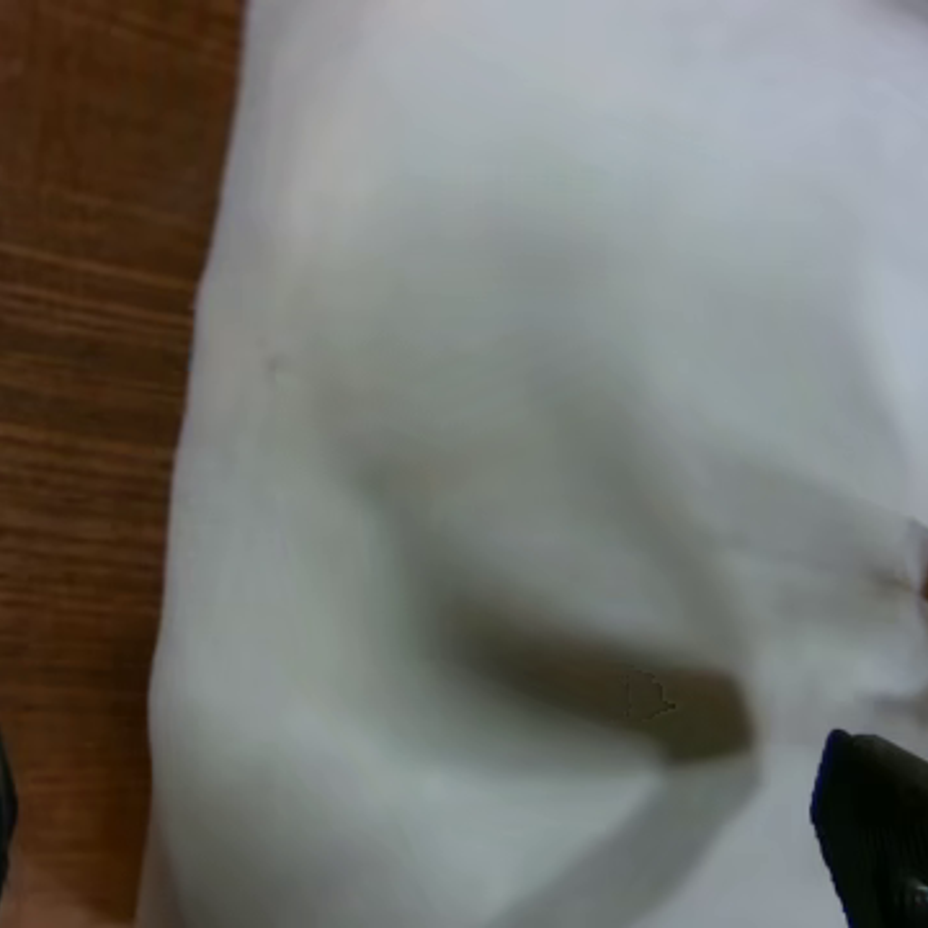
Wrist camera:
the cloth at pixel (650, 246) vertical offset from gripper line, gripper frame (inches) = up by 1.6
the cloth along-axis distance ahead of gripper (inches) = 3.9
the cloth lateral side relative to the gripper = right
